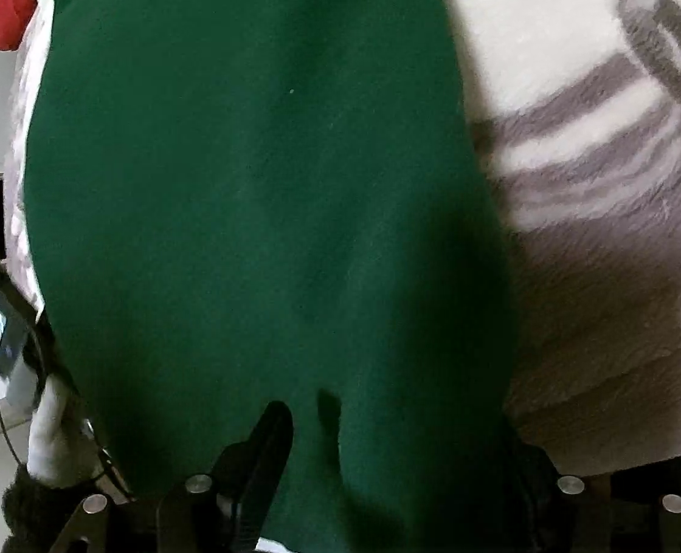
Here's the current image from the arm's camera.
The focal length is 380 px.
Of the two, the point at (186,279) and the point at (300,209), which is closest to the camera? Answer in a sentence. I'd say the point at (300,209).
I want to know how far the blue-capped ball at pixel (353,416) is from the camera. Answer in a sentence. This image doesn't seem to have a blue-capped ball in it.
